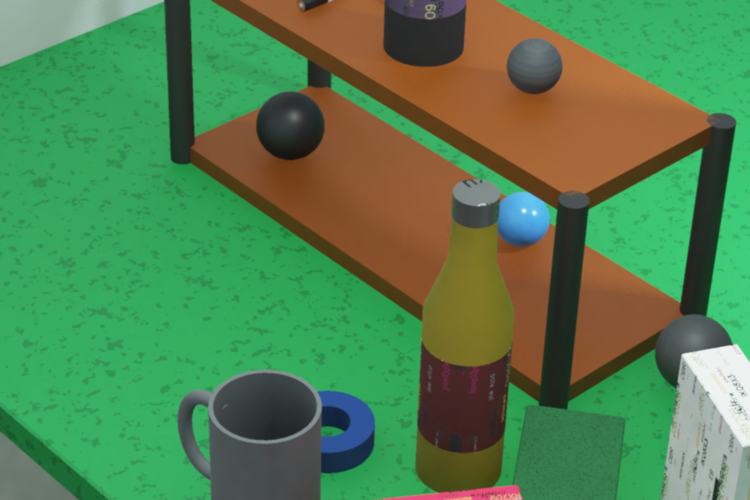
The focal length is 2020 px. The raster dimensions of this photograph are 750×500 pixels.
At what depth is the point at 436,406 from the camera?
1339 millimetres

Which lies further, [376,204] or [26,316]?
[376,204]

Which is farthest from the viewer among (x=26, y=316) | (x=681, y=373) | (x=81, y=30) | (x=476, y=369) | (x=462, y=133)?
(x=81, y=30)

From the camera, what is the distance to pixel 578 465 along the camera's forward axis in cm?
136.1

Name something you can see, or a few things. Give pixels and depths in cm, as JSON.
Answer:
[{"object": "mug", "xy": [258, 418], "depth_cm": 133.4}, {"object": "bottle", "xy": [466, 352], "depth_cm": 130.3}]

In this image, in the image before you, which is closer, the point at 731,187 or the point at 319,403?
the point at 319,403

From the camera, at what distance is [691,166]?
1716mm

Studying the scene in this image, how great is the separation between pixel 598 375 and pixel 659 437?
0.071m

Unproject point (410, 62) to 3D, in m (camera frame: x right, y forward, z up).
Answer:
(0.026, 1.477, 0.137)

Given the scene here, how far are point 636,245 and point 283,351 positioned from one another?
1.025 ft

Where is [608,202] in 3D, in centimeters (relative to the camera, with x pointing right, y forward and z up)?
(19.2, 166.8, 3.9)

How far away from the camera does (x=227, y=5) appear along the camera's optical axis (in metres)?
1.566

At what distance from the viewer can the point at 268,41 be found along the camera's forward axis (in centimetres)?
186.8

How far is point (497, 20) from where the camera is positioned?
1535 mm

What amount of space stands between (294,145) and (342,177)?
0.048 meters

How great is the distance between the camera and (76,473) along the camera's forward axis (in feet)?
4.567

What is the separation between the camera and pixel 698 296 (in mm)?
1506
